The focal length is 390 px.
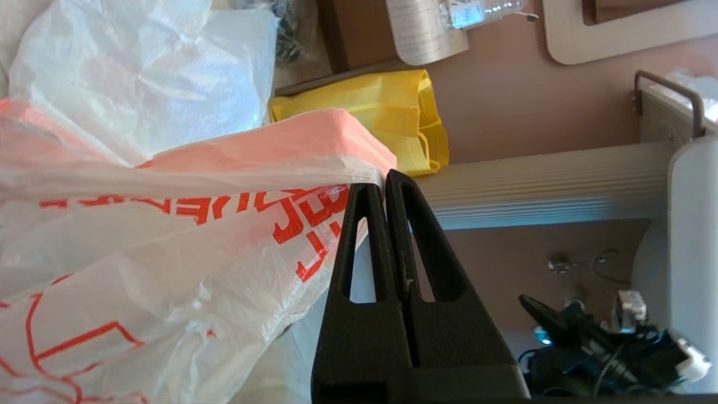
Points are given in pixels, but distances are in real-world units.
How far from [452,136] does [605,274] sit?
0.518 m

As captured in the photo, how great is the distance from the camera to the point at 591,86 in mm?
855

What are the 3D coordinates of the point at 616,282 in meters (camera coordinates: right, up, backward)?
(0.641, -0.200, -0.994)

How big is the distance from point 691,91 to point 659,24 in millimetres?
293

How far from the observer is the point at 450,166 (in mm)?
848

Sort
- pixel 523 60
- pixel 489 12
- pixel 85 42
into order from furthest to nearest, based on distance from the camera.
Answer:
pixel 523 60 > pixel 489 12 > pixel 85 42

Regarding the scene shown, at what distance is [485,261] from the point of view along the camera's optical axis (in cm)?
112.6

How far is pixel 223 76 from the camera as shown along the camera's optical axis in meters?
0.592

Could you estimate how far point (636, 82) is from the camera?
2.661ft

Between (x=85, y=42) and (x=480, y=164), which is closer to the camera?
(x=85, y=42)

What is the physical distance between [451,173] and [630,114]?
0.414 m

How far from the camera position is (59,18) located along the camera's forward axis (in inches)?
18.15

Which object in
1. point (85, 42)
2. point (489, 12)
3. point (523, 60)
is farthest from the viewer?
point (523, 60)

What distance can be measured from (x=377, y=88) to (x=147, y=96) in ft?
1.271

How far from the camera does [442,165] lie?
85.5 centimetres

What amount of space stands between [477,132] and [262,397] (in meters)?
0.779

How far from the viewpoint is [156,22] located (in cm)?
50.6

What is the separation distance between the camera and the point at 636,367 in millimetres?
492

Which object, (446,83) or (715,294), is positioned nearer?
(715,294)

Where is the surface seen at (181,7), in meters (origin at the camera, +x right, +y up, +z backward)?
(-0.248, 0.270, -0.534)

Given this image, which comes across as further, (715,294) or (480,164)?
(480,164)

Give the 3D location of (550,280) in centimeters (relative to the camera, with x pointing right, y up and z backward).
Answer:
(51.0, -21.2, -106.8)

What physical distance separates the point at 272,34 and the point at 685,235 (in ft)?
2.426
